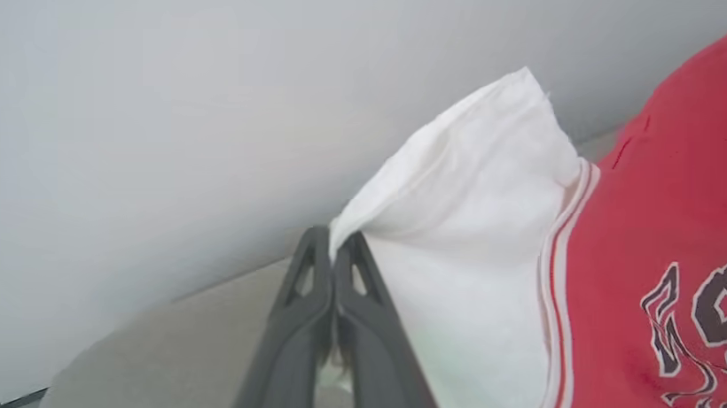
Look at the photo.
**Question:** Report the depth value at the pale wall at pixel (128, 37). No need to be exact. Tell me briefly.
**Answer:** Somewhere near 32 cm.

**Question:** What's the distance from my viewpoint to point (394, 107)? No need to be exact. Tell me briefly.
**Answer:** Approximately 47 cm.

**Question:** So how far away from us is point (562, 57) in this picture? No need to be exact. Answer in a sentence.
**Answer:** It's roughly 48 cm from the lens.

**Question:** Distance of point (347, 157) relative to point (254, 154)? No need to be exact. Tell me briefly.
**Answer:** About 11 cm apart.

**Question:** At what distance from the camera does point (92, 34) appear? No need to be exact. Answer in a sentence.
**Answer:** It's roughly 30 cm from the lens.

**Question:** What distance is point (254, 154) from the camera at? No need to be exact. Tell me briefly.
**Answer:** Somewhere near 46 cm.

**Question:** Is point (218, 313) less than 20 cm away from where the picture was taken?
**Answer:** no

